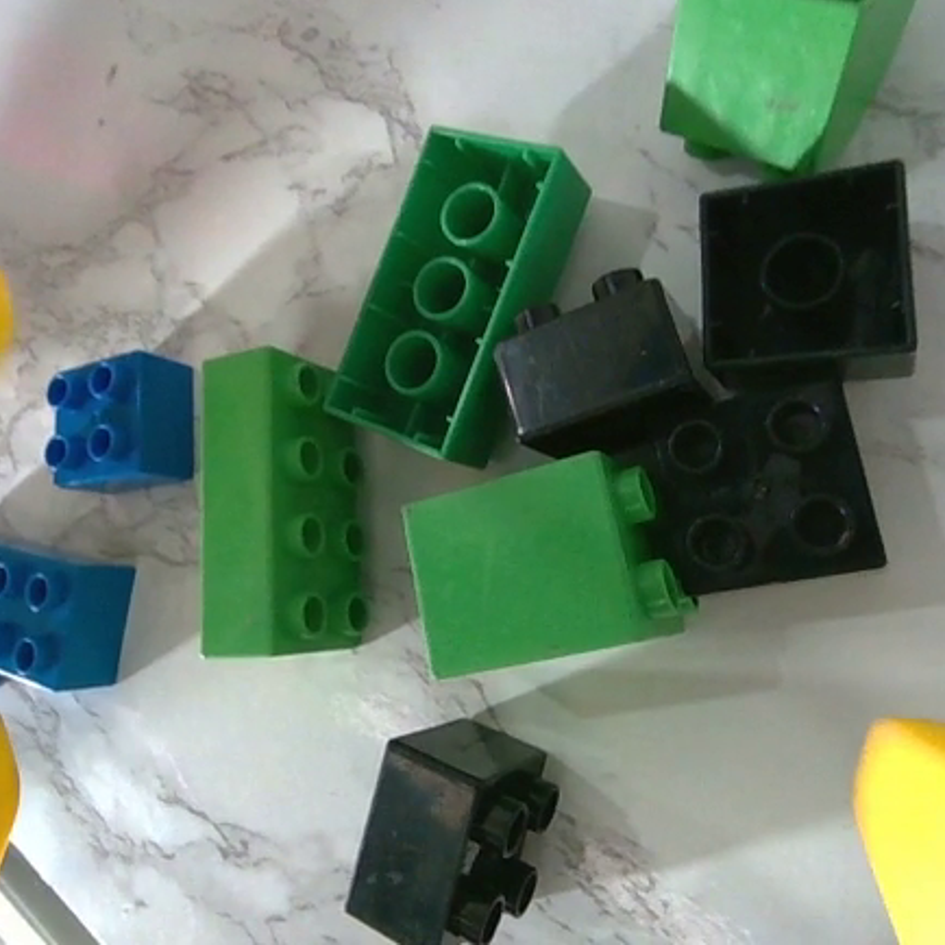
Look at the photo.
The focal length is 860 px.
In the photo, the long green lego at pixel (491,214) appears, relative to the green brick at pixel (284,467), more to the right.
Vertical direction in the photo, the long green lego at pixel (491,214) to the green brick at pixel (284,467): down.
